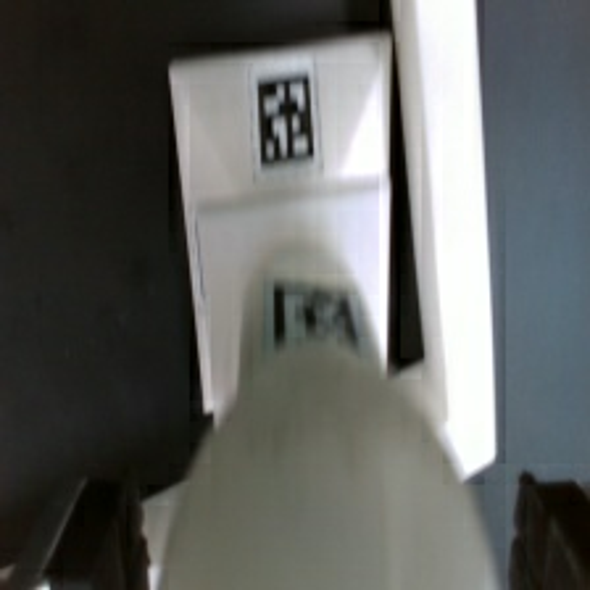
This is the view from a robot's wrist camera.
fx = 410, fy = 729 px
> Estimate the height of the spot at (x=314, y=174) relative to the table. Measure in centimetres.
2.4
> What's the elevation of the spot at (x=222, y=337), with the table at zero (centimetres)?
6.3
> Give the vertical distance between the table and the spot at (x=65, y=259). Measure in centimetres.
0.0
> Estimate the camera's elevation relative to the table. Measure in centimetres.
17.7
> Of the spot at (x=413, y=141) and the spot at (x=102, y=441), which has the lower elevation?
spot at (x=102, y=441)
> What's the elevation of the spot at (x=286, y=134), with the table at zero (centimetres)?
1.9
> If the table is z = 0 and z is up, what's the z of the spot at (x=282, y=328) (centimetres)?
8.8
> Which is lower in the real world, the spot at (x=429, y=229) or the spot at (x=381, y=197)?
spot at (x=429, y=229)
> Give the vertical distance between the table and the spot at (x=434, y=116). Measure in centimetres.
3.2
